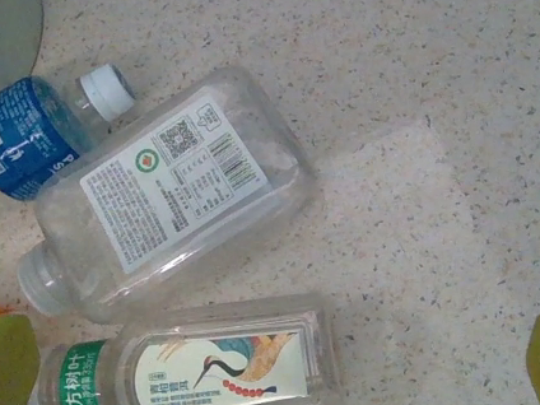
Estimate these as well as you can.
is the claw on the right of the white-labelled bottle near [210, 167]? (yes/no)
yes
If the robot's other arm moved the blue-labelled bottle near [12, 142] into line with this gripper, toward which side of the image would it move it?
right
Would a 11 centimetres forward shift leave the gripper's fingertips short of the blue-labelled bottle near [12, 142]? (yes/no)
yes
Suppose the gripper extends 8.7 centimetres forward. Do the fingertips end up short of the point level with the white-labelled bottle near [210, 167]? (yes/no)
yes
